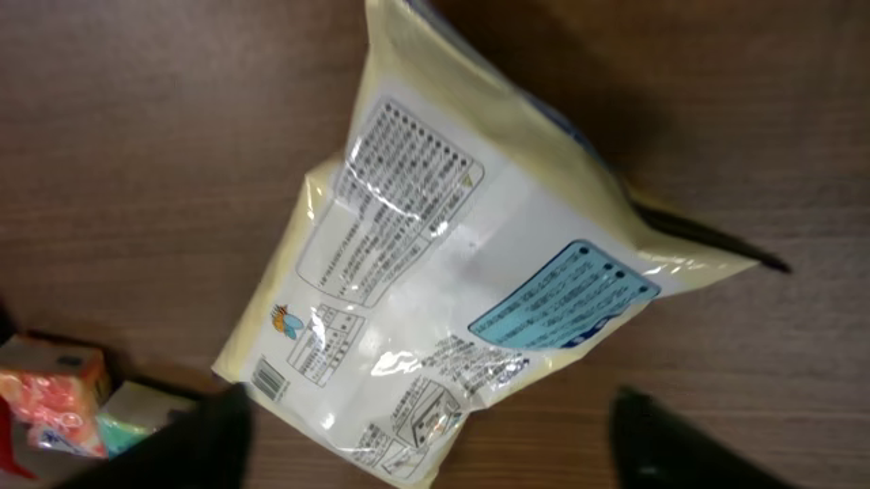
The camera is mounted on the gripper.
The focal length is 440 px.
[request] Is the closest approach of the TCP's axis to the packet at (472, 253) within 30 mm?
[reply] Yes
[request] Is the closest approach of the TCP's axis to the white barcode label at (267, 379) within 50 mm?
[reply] No
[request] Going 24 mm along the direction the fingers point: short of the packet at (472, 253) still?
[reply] Yes
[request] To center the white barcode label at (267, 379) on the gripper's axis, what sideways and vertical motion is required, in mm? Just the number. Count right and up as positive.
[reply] [-69, -58]
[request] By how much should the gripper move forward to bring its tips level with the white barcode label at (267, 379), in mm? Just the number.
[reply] 72
